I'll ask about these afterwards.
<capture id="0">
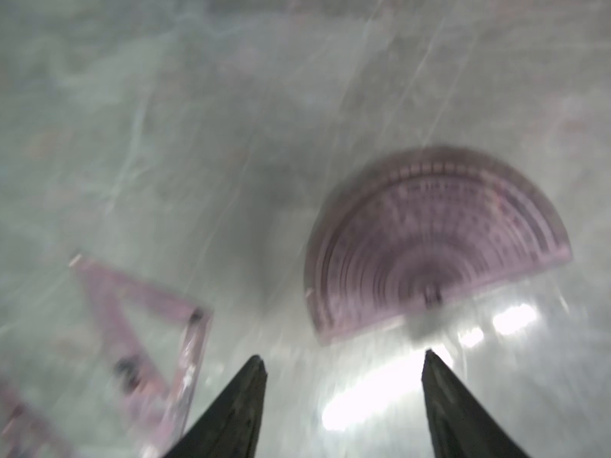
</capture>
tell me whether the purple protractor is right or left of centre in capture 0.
Right.

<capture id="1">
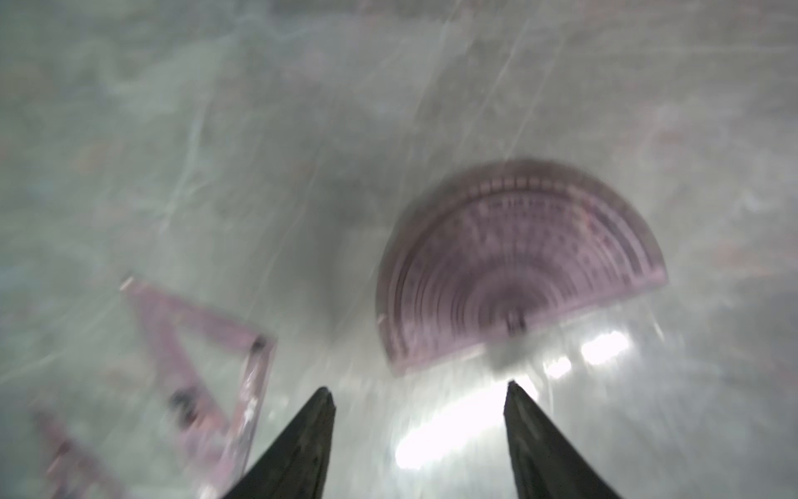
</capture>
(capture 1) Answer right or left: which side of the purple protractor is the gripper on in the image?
Left.

